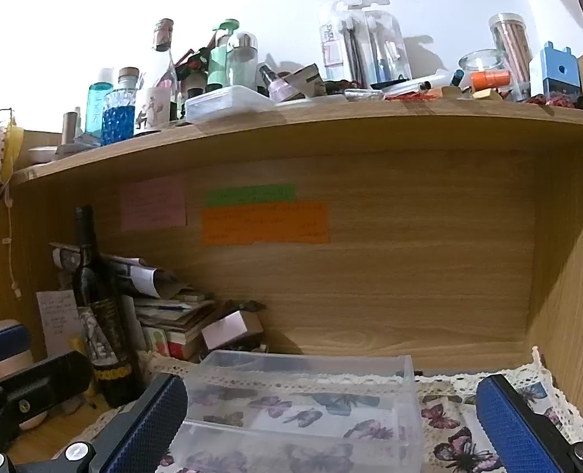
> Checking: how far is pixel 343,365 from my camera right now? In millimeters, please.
It's roughly 396 millimeters from the lens.
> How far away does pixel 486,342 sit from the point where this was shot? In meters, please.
Approximately 0.459 meters.
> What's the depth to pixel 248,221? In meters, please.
The camera is 0.538 meters from pixel 248,221.
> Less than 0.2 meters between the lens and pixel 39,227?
No.
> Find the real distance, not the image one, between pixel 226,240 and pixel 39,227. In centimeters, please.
Looks like 33.7 centimeters.
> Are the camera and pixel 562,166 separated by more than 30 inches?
No.
